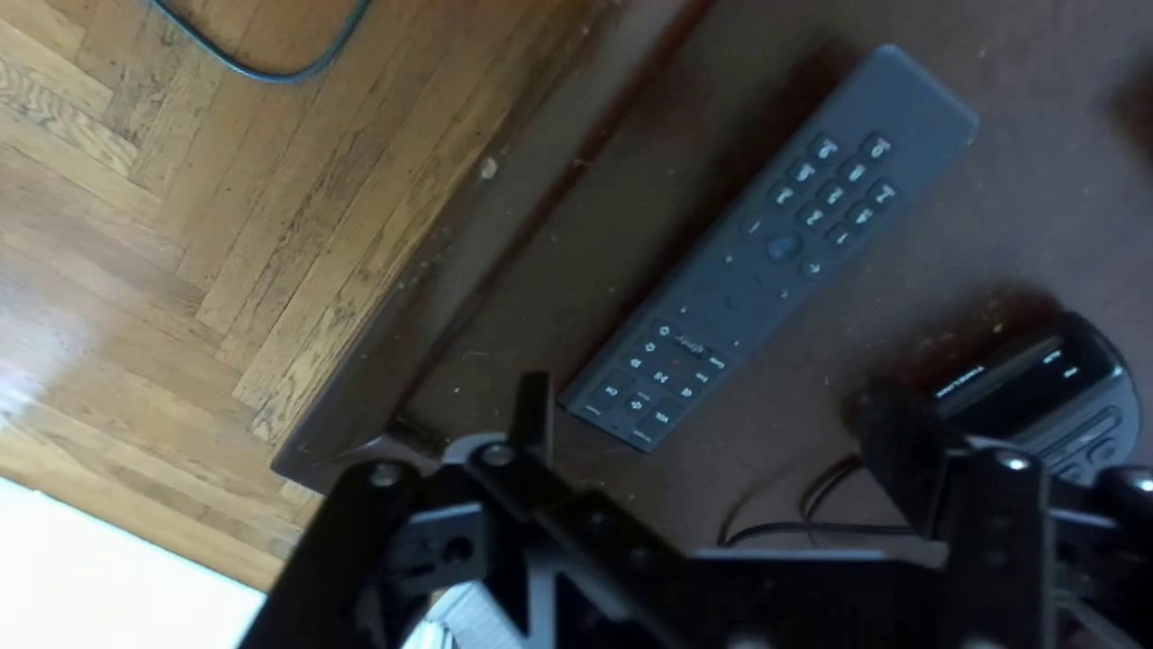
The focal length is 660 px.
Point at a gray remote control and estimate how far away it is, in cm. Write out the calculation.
Pixel: (886, 132)
Opposite edges: (594, 424), (937, 81)
Size in the image = √((937 - 594)² + (424 - 81)²) = 485 px
Physical size ≈ 17.1 cm
Depth = focal length × physical size / size in the image = 660 × 17.1 / 485 = 23.3 cm
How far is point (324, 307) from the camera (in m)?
1.037
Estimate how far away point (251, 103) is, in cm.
87.5
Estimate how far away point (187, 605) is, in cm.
127.0
